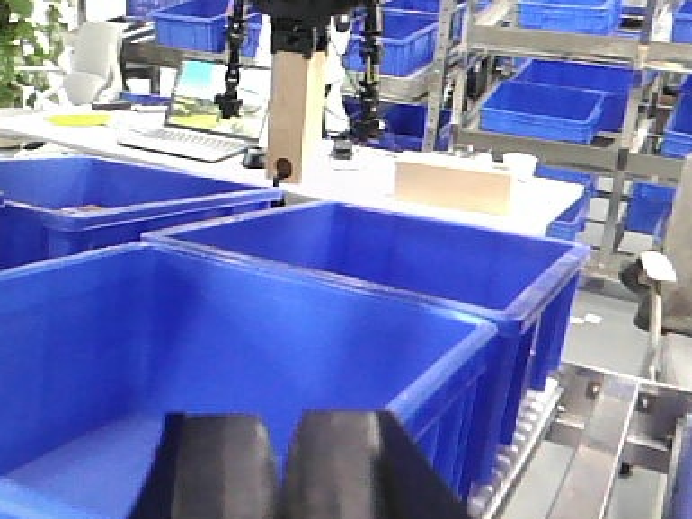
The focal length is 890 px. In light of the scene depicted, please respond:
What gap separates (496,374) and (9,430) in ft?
1.23

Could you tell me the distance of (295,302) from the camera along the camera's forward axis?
2.274 ft

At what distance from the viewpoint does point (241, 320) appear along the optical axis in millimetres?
711

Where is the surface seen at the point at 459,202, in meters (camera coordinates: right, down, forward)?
(0.225, -0.117, 1.790)

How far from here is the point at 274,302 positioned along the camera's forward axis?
699mm

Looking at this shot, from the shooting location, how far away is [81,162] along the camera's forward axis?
1230 mm

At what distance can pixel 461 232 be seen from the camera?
1069 mm

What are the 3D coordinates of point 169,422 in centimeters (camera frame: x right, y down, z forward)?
(-2.4, 2.2, 11.8)

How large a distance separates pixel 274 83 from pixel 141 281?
3.804 feet

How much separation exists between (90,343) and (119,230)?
0.22 meters

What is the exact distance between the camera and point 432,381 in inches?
20.18

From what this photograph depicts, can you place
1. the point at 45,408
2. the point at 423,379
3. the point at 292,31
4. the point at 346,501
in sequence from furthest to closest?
the point at 292,31
the point at 45,408
the point at 423,379
the point at 346,501

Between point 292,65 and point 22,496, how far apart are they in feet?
5.12

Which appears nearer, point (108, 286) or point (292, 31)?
point (108, 286)

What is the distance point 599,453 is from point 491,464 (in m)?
0.14

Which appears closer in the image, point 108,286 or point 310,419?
point 310,419

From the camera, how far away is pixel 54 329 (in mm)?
629

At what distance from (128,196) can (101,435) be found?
23.47 inches

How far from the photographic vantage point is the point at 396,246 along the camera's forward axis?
109.0 cm

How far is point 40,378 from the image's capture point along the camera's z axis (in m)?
0.62

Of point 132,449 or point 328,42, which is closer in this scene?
point 132,449

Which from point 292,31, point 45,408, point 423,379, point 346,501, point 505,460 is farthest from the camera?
point 292,31

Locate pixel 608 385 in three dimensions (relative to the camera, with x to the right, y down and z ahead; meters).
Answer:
(0.301, 0.145, 1.054)
